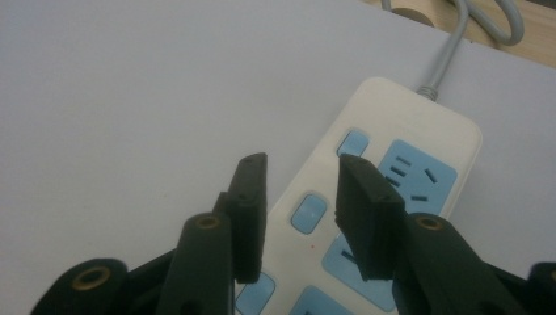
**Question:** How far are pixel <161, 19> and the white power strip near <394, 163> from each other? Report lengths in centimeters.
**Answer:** About 20.5 centimeters apart.

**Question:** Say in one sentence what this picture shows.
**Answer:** A black two-fingered gripper is held over a white power strip with blue sockets and buttons on a pale surface.

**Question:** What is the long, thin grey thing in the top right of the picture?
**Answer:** A grey power cord

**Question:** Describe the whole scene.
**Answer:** A white power strip with light blue sockets and buttons lies at an angle on a plain pale grey surface, with a grey cord running from its end. Two black gripper fingers reach in from the bottom of the view. A wooden surface and more of the grey cord can be seen in the top right corner.

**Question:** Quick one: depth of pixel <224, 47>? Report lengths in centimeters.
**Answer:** Around 21.2 centimeters.

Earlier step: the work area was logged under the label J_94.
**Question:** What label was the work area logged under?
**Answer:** J_94

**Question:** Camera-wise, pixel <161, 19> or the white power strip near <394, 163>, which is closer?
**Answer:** It's the white power strip near <394, 163>.

